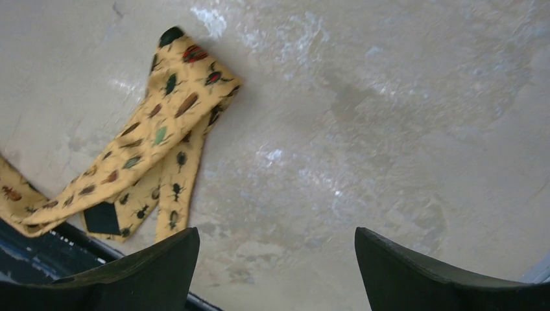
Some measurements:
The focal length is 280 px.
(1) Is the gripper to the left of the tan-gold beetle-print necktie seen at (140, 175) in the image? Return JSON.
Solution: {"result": false}
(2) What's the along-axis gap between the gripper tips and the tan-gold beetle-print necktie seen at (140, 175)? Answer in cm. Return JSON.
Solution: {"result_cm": 8.8}
